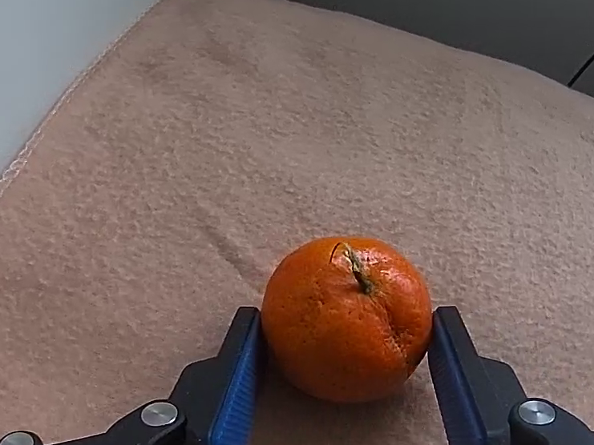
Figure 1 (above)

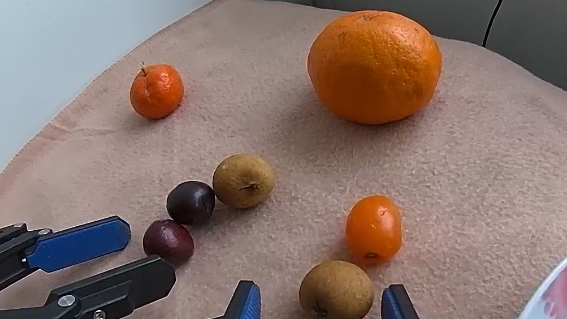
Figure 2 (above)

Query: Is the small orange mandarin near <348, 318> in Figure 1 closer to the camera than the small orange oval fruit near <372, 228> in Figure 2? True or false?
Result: True.
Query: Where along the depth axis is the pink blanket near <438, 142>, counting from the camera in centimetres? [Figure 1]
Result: Approximately 18.2 cm.
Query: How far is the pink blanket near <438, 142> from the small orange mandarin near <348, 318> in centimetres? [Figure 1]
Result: Approximately 9.9 cm.
